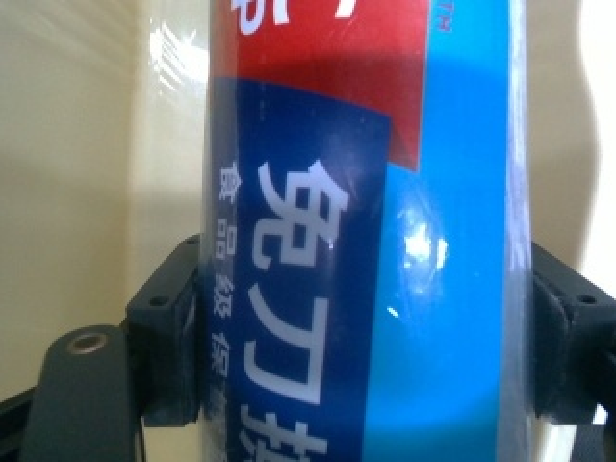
[request] How far off is the surface at column 332, row 378 from whoever took this picture?
[reply] 5.9 centimetres
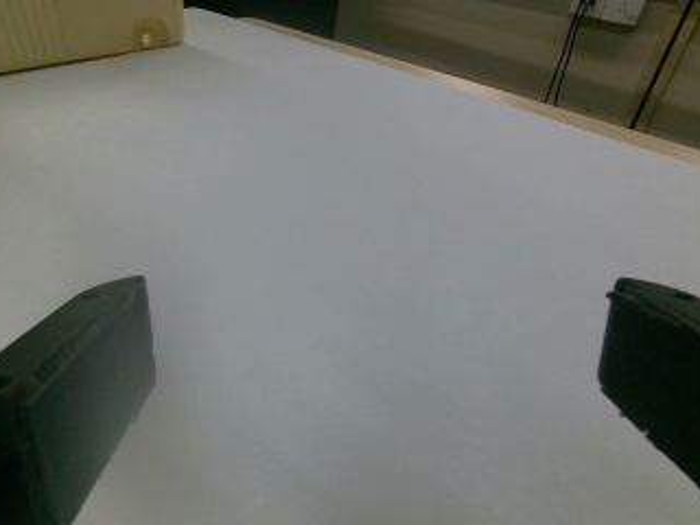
[request] How far off is the surface at column 162, row 243 from whoever took this picture?
[reply] 24.6 centimetres
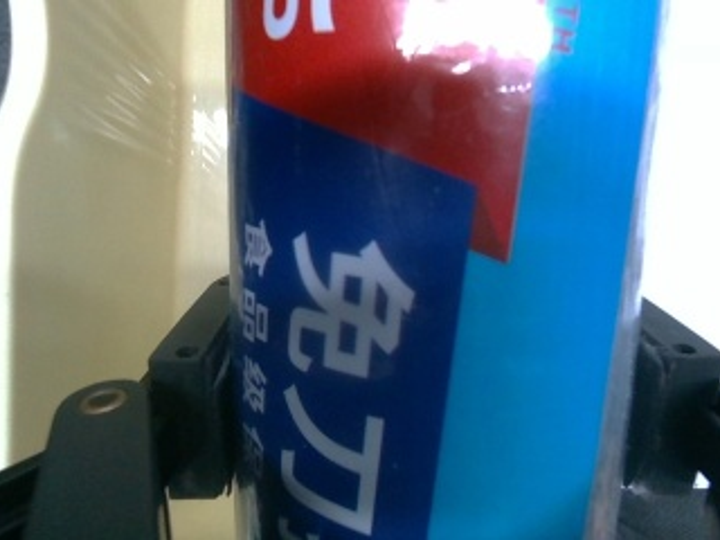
[request] How far off is the surface at column 698, row 145 from whoever took this picture?
[reply] 33.1 centimetres
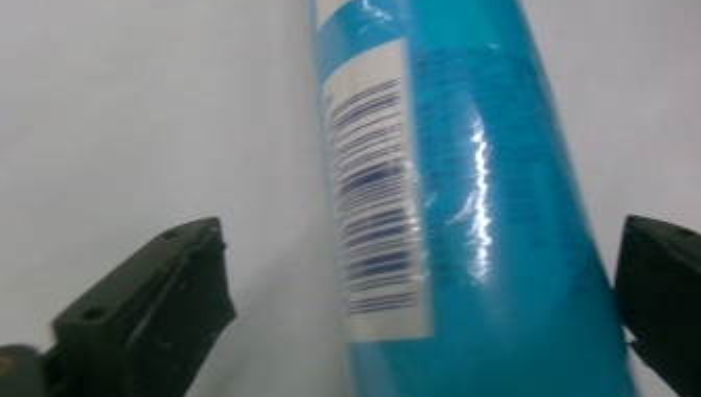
[request] How far off is the surface at column 326, row 255 from whoever took this picture?
[reply] 13.7 centimetres
